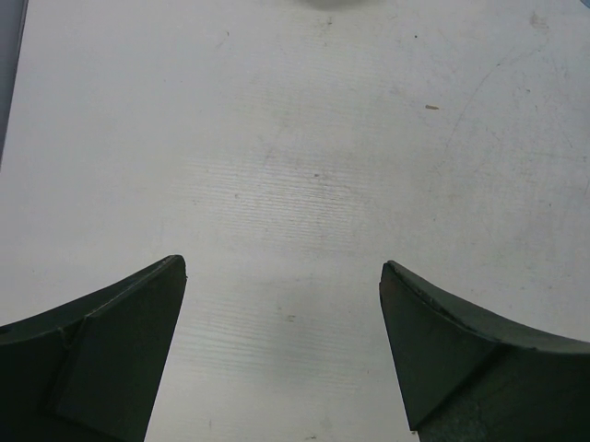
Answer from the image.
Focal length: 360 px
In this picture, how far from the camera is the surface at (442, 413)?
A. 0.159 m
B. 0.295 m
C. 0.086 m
C
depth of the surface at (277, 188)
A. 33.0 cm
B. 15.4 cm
A
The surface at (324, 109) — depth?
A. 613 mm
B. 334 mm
B
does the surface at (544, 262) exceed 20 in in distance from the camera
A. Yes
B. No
B
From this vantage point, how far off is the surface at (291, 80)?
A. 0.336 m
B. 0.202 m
A
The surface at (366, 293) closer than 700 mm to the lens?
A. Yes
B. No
A
